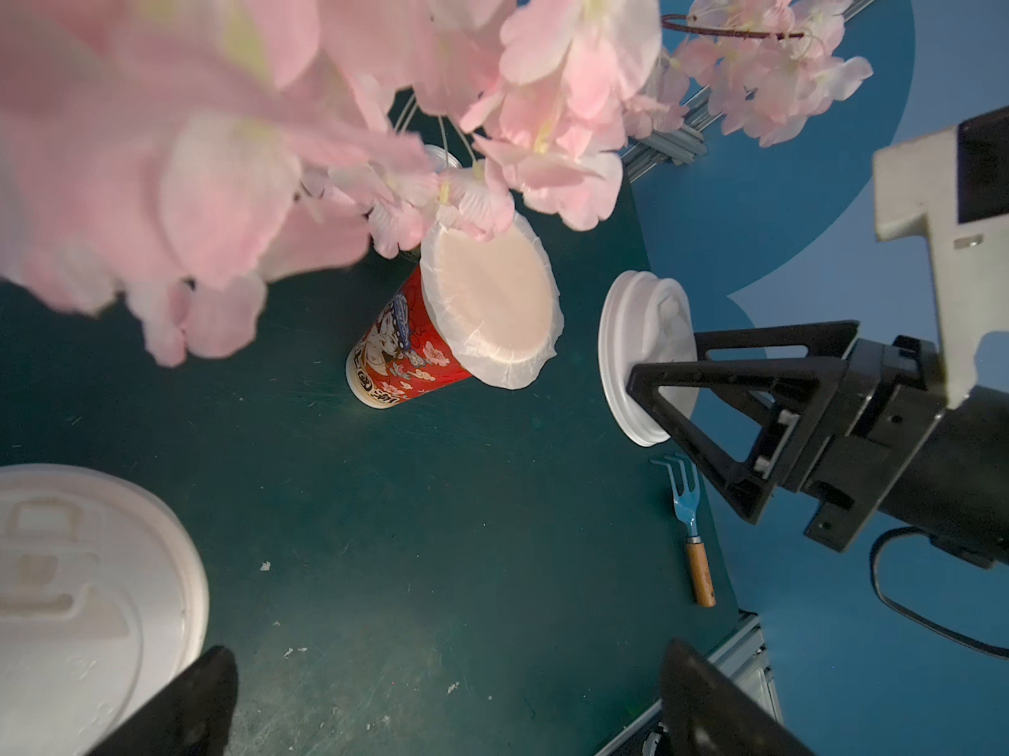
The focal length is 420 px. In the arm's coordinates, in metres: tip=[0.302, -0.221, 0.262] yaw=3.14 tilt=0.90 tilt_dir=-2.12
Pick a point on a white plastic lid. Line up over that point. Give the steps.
White plastic lid: pixel (12, 610)
Where the gripper would land: (253, 565)
Error right in the image: about -0.089 m
Error up in the image: about 0.005 m, ignoring height (the point only appears below the landing spot because of the viewpoint)
Image right, in the arm's axes = (cos(yaw), sin(yaw)) = (cos(3.14), sin(3.14)) = (-1.000, 0.002)
Image up, in the arm's axes = (-sin(yaw), cos(yaw)) = (-0.002, -1.000)
Move = error right * image right + error up * image up = -0.089 * (-1.000, 0.002) + 0.005 * (-0.002, -1.000) = (0.089, -0.005) m
Goal = tip + move = (0.302, -0.221) + (0.089, -0.005) = (0.391, -0.226) m
Length of the move = sqrt(0.089^2 + (-0.005)^2) = 0.089 m
Lined up to begin with (within 0.02 m)? 0.089 >= 0.02, so no
